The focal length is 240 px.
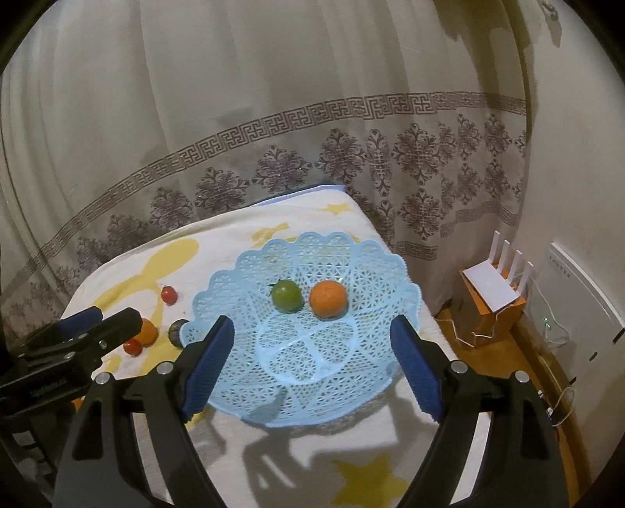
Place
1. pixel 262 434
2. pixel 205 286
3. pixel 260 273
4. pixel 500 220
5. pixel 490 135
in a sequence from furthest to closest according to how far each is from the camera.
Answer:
1. pixel 500 220
2. pixel 490 135
3. pixel 205 286
4. pixel 260 273
5. pixel 262 434

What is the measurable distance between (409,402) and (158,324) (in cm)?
34.6

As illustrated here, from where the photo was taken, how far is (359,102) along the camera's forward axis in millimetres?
428

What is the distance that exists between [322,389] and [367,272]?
0.13 m

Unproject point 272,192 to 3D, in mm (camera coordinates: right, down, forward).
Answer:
(-96, -160, 585)

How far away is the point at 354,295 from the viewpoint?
0.828 ft

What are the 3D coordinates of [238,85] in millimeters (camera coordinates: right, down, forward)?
(-156, -370, 409)

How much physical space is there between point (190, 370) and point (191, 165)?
1.785 feet

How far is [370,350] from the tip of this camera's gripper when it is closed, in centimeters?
9.6

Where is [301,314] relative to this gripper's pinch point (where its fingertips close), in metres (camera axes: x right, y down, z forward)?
(-0.011, 0.027, 0.127)

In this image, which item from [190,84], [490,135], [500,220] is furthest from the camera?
[500,220]

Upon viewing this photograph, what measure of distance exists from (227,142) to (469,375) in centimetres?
57.4

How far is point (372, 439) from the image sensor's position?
140 millimetres

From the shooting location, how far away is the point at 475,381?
0.204ft

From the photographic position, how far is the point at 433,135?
1.412 ft

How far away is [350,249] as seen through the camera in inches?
10.49

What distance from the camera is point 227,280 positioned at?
0.864 feet

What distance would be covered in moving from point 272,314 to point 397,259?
148mm

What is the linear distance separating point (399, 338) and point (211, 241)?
42.2cm

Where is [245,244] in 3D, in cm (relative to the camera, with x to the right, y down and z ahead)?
(-10.9, -1.8, 39.3)

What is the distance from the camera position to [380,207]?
0.53 m

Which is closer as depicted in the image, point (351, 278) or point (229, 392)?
point (229, 392)

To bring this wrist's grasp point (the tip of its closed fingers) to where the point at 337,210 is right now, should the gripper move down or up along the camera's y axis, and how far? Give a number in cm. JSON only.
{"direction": "up", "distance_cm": 11.4}

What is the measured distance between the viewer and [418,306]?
168 millimetres

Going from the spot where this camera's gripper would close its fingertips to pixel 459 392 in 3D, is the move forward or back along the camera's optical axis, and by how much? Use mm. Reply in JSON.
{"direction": "back", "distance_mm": 70}

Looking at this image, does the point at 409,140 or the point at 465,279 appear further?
the point at 465,279

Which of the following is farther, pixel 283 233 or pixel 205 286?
pixel 283 233
